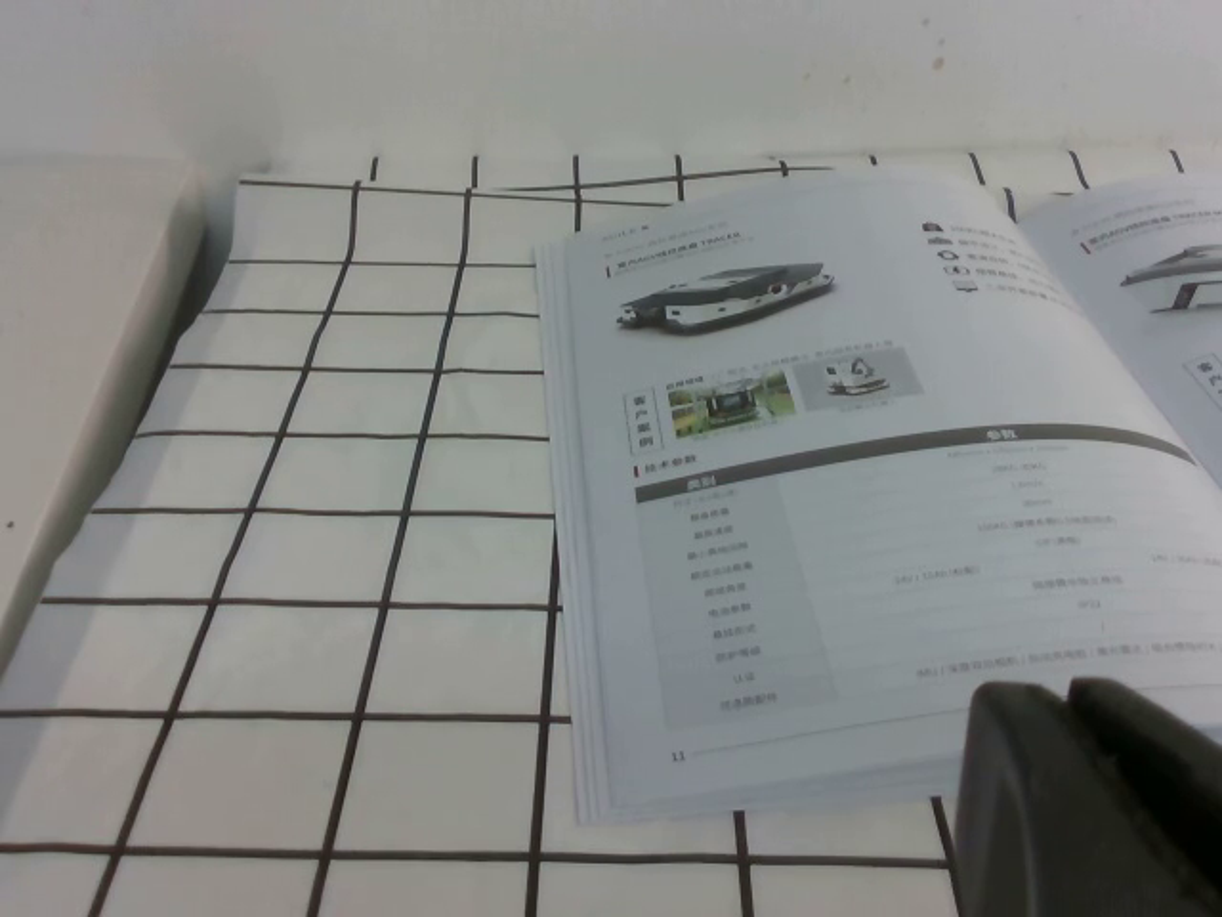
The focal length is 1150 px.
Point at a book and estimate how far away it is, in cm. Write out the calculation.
Position in the image: (842, 497)
Opposite edges: (556, 508), (1194, 460)
Size in the image = sqrt((1194 - 556)^2 + (508 - 460)^2) = 640 px
Actual size: about 20.9 cm
Distance = focal length * actual size / size in the image = 1150 * 20.9 / 640 = 37.6 cm
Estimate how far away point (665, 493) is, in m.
0.385
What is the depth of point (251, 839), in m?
0.292
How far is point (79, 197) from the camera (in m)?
0.544
